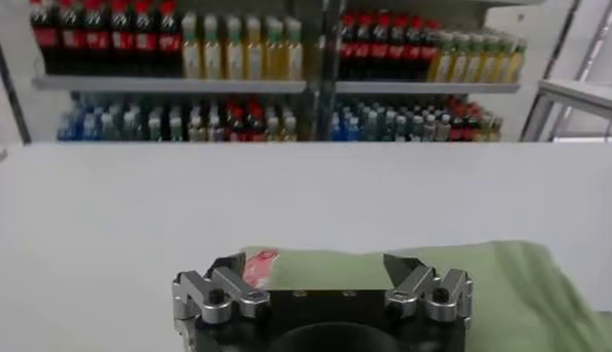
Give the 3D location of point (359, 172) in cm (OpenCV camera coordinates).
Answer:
(8.0, -0.5, 52.1)

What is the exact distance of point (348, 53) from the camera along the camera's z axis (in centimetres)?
125.7

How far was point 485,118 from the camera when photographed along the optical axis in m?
1.527

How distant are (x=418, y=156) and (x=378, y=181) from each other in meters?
0.131

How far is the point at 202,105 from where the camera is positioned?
54.02 inches

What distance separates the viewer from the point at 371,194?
0.468 m

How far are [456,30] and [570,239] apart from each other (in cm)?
127.3

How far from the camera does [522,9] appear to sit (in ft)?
5.108

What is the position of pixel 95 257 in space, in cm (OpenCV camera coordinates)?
(-20.3, 7.9, 31.9)

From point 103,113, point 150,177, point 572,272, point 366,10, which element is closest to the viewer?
point 572,272

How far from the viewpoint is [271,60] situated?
3.955 feet

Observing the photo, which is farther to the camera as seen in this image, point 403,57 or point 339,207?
point 403,57

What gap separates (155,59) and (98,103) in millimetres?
363

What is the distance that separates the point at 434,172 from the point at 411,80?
0.940 metres

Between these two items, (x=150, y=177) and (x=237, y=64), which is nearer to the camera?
(x=150, y=177)

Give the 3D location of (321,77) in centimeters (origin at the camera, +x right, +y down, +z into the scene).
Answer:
(5.4, -33.7, 116.8)

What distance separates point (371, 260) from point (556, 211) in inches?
12.16

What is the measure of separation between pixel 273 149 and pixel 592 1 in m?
2.630

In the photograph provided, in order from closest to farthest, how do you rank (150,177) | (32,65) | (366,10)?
(150,177) → (32,65) → (366,10)

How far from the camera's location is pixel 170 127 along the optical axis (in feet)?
4.137

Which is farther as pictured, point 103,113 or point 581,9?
point 581,9

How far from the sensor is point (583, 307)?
11.99 inches

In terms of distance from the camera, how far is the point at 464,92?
1.441 meters
